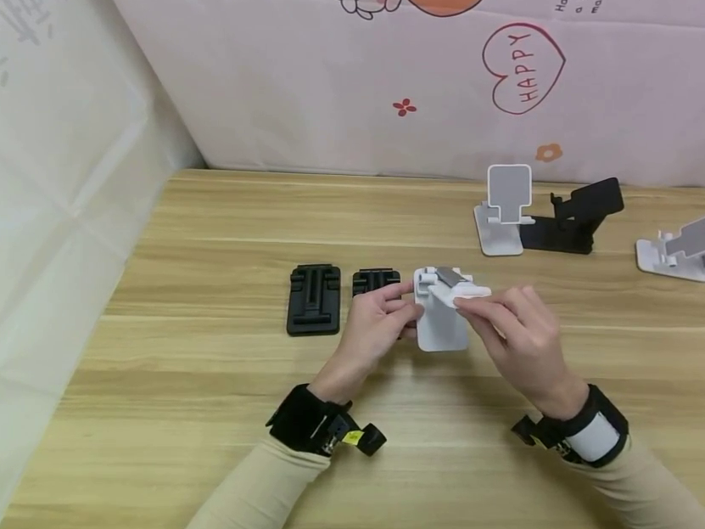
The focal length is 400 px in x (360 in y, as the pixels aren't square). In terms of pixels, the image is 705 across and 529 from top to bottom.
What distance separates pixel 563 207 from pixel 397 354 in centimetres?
34.6

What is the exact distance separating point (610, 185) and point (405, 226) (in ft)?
1.04

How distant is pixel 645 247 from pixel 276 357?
23.66 inches

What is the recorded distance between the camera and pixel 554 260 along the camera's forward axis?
604 mm

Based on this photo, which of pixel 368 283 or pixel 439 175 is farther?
pixel 439 175

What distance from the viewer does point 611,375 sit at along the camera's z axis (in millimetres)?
493

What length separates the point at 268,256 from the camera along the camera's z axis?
644 mm

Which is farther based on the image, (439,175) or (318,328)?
(439,175)

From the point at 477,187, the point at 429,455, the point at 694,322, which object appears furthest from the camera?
the point at 477,187

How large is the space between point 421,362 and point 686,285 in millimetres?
440

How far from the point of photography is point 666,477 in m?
0.34

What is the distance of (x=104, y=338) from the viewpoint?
0.60 m

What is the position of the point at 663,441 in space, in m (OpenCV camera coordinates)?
(0.374, 0.240, 0.442)

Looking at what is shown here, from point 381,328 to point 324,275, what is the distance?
195mm

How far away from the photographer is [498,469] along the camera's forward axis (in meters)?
0.46

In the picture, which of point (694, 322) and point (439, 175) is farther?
point (439, 175)

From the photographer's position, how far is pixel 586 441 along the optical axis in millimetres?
338

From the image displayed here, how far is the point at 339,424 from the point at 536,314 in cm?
22.3

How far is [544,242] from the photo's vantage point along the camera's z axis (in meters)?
0.61

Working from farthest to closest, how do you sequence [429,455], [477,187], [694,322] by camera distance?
[477,187], [694,322], [429,455]

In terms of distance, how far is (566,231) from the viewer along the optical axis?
590 millimetres

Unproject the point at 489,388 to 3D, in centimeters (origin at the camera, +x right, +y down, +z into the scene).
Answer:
(17.8, 18.0, 51.1)

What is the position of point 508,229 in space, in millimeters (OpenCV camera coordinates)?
(253, -63, 627)
